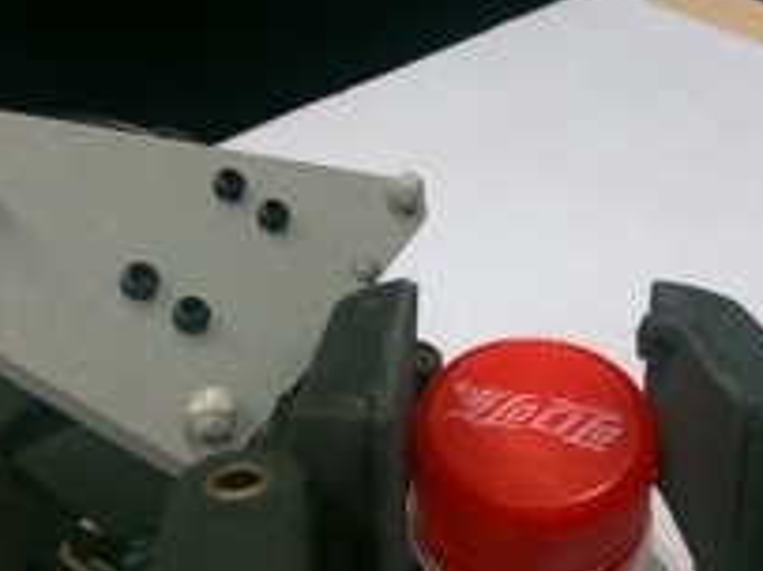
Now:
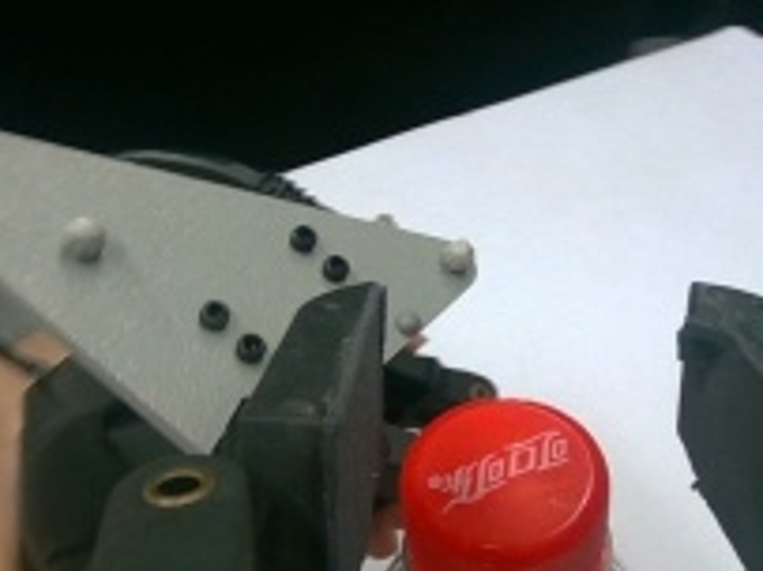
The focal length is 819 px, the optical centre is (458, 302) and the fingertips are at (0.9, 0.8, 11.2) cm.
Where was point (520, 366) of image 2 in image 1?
[443, 333]
